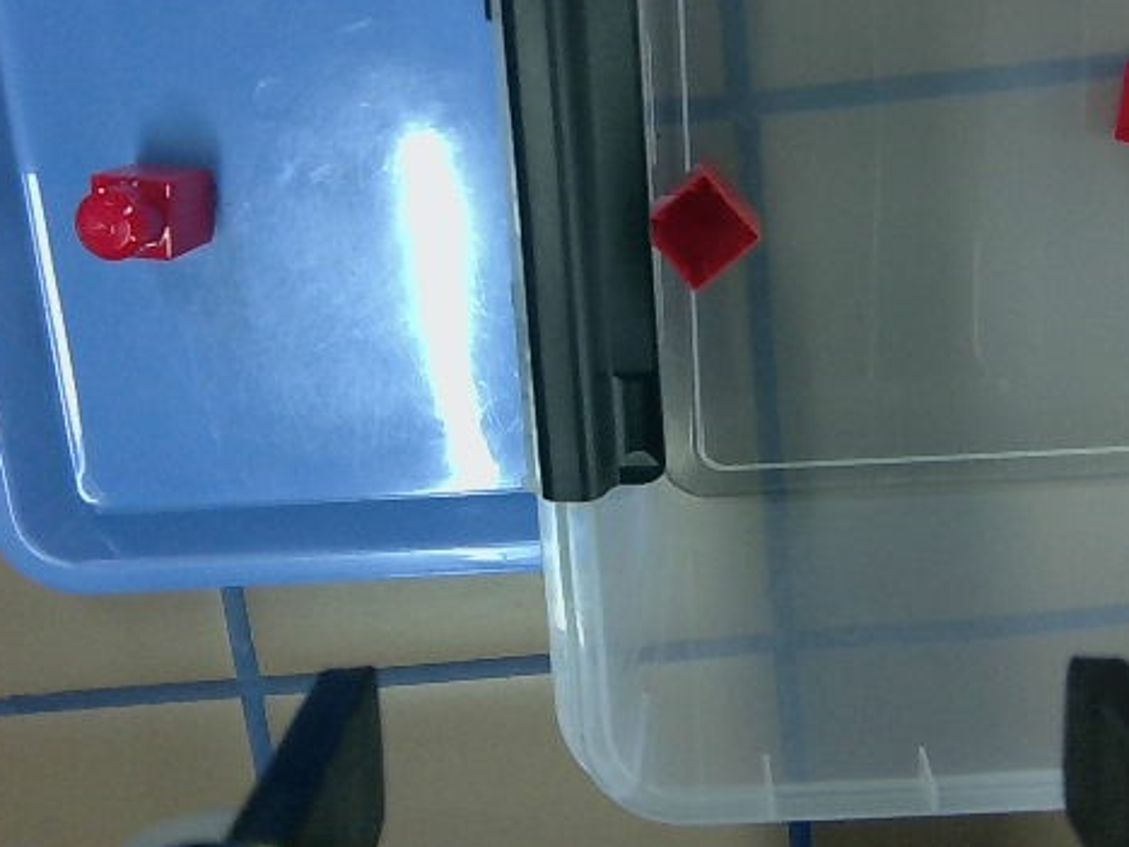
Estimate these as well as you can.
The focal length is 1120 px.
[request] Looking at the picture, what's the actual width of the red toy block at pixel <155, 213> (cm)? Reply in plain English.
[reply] Around 3.3 cm across.
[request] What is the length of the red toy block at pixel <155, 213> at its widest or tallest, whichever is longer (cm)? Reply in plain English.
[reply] Roughly 5.4 cm at its longest.
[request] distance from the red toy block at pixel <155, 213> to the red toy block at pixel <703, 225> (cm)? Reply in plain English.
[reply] I'd say 19.9 cm.
